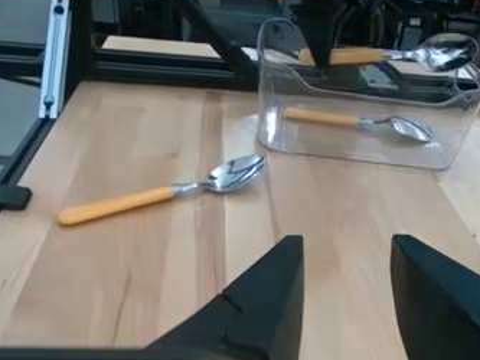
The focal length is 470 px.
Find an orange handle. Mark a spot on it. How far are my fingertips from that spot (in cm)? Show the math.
Where the fingertips would meet: at (349, 248), depth ≈ 10.9 cm
Orange handle: at (75, 215), depth ≈ 37.7 cm
Ahead = object depth - fingertip depth = 37.7 - 10.9 = 26.8 cm
Right of the fingertips ≈ -19.7 cm
Down from the fingertips ≈ 1.9 cm
Straight-line distance = √(ahead² + right² + down²) = √(26.8² + (-19.7)² + 1.9²) = 33.3 cm
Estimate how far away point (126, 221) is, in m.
0.388
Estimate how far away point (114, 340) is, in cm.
29.2
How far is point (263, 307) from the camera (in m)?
0.069
